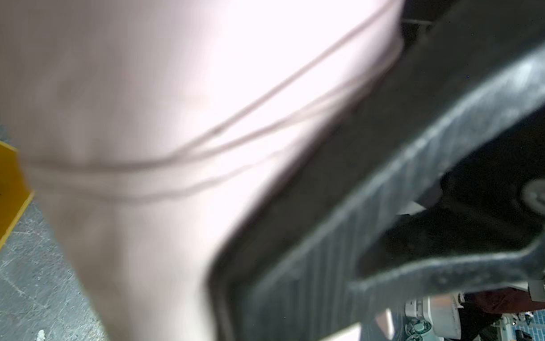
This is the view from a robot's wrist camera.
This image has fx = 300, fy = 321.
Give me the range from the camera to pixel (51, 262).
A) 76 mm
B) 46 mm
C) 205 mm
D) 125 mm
C

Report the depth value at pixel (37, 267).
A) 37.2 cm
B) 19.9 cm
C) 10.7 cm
B

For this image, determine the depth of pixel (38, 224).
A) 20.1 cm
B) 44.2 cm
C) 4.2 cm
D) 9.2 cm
A

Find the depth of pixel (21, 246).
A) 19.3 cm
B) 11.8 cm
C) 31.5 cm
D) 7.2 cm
A

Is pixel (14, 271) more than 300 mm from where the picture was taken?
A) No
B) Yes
A

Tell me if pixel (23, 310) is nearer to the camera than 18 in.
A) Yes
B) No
A

